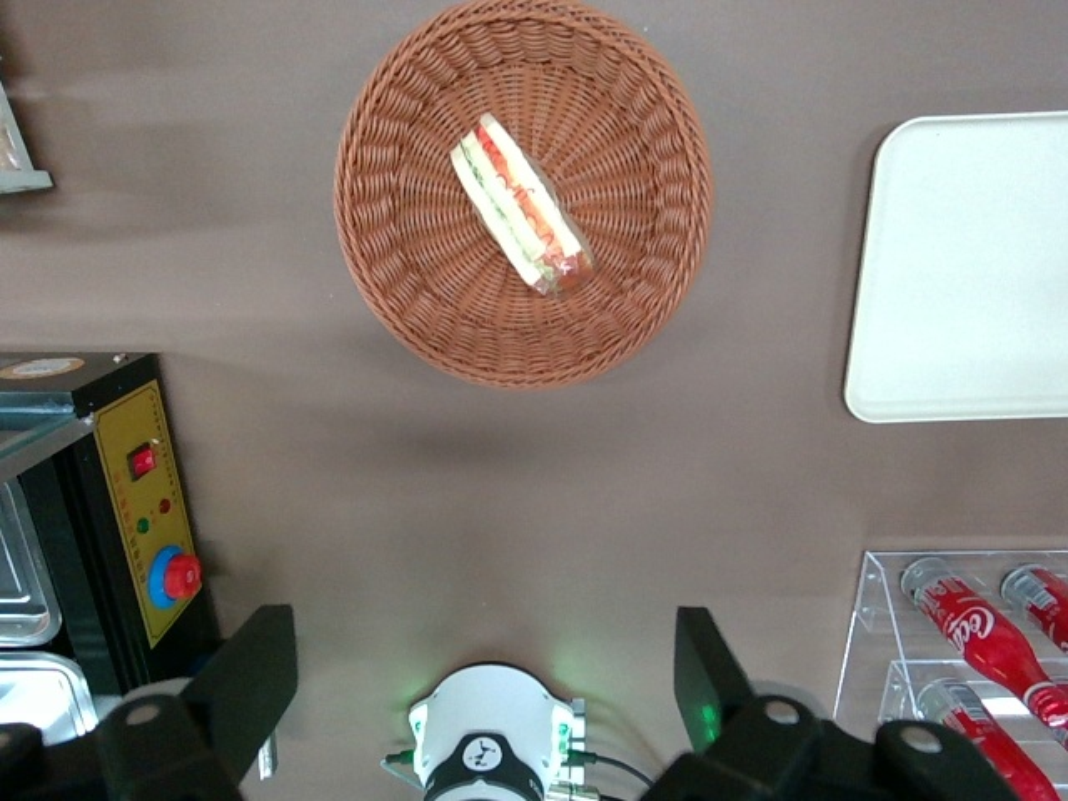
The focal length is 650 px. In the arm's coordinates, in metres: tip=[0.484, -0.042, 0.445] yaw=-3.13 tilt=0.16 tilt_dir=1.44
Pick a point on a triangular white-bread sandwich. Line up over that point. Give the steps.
Triangular white-bread sandwich: at (513, 199)
Spot straight below the gripper: (532, 313)
Offset right in the picture: about -0.011 m
Offset up in the picture: about 0.097 m
Picture right, in the arm's axes = (cos(yaw), sin(yaw)) = (cos(-3.13), sin(-3.13)) = (-1.000, -0.012)
Picture up, in the arm's axes = (-sin(yaw), cos(yaw)) = (0.012, -1.000)
Move = offset right * picture right + offset up * picture up = -0.011 * (-1.000, -0.012) + 0.097 * (0.012, -1.000) = (0.012, -0.097) m
Target = tip + move = (0.484, -0.042) + (0.012, -0.097) = (0.496, -0.139) m
Length of the move = sqrt(0.012^2 + (-0.097)^2) = 0.098 m
Already lined up (within 0.02 m)? 0.098 >= 0.02, so no
